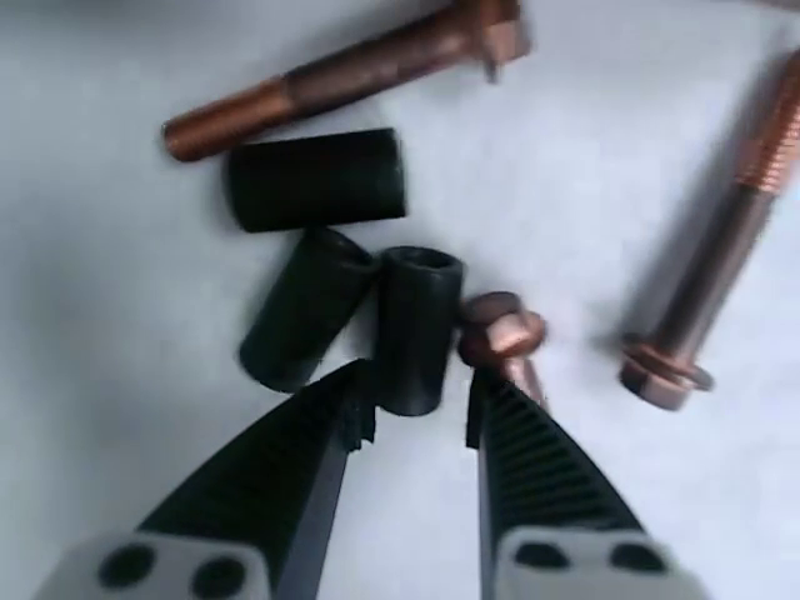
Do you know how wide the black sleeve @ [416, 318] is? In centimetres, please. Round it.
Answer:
2 cm
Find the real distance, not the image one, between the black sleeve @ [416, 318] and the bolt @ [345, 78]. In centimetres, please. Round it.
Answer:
5 cm
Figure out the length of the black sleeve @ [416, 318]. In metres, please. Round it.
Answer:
0.04 m
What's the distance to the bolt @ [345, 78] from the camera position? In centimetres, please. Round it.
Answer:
12 cm
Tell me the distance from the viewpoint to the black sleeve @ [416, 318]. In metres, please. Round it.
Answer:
0.13 m
